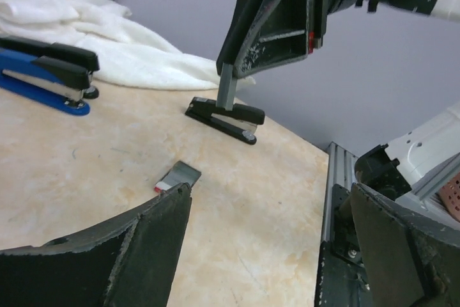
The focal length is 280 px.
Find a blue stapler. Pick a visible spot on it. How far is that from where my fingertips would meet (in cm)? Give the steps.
Where the fingertips would meet: at (269, 189), depth ~ 14.9 cm
Blue stapler: at (44, 70), depth ~ 36.3 cm
Forward = object depth - fingertip depth = 36.3 - 14.9 = 21.4 cm
Right of the fingertips ~ -29.9 cm
Down from the fingertips ~ -12.9 cm
Distance = sqrt(forward**2 + right**2 + down**2) = sqrt(21.4**2 + (-29.9)**2 + (-12.9)**2) = 39.0 cm
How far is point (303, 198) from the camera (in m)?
0.520
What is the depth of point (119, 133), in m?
0.414
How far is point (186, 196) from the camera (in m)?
0.141
